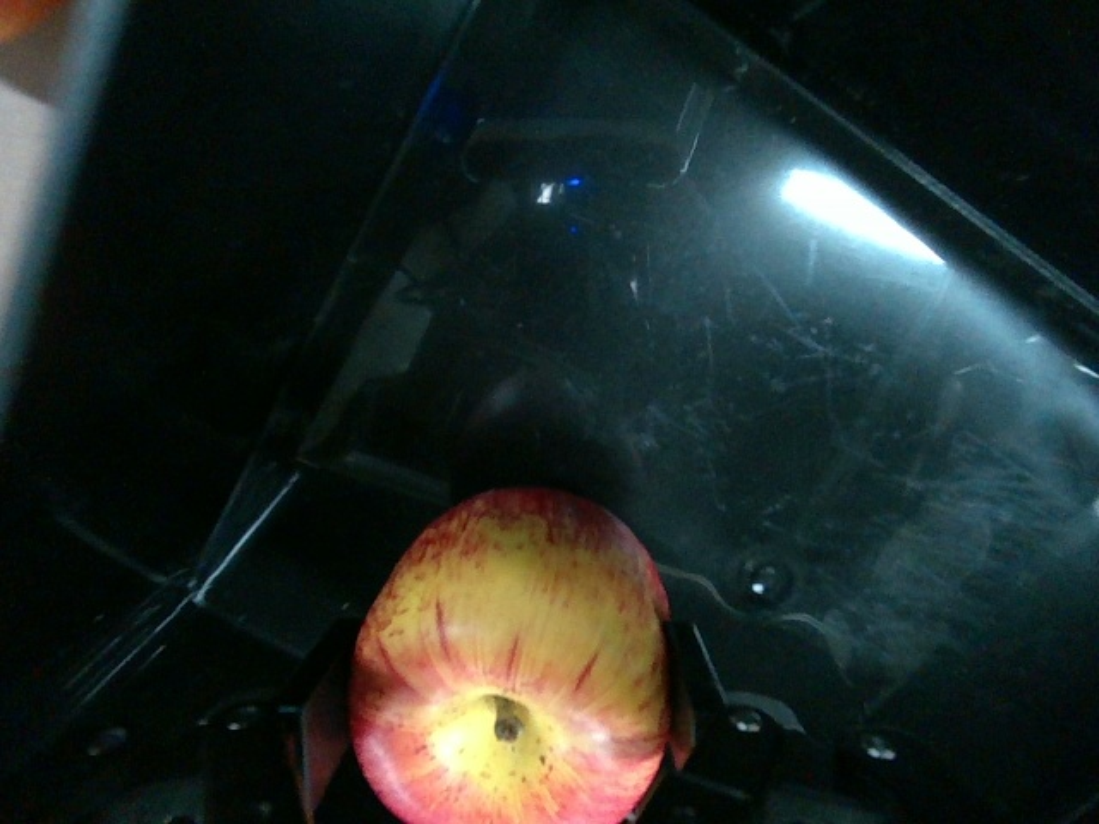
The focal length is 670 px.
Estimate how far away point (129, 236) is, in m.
0.09
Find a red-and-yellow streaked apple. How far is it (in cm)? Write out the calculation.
Location: (510, 672)
Endpoints: (354, 655), (667, 655)
Size in the image = 667 - 354 = 313 px
True size ≈ 6.3 cm
Distance = focal length * true size / size in the image = 670 * 6.3 / 313 = 13.5 cm
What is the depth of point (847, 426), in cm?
18.0
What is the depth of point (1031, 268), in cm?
16.2
